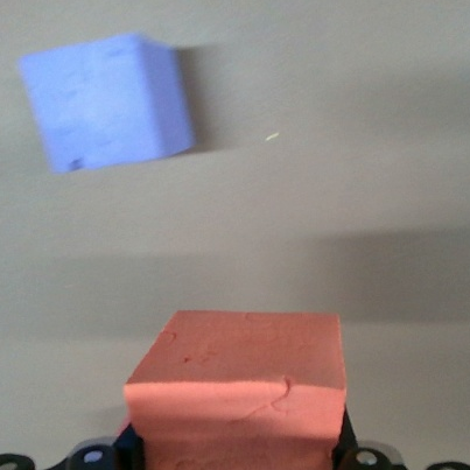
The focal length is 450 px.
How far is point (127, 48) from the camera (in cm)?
21.4
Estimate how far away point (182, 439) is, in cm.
12.9
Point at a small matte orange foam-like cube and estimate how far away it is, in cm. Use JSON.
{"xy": [236, 395], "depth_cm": 12.4}
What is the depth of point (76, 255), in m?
0.318
